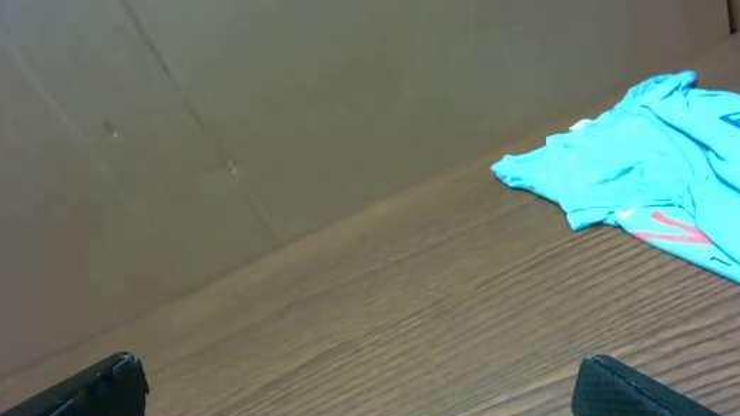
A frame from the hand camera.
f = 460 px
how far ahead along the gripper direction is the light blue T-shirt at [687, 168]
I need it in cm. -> 30.9 centimeters more.
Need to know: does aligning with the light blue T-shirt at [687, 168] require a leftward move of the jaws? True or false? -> False.
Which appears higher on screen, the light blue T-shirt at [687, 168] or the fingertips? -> The light blue T-shirt at [687, 168] is higher in the photo.
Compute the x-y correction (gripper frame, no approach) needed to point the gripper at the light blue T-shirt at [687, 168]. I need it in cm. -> It's 28.4 centimeters to the right and 6.3 centimeters down in the gripper's frame.
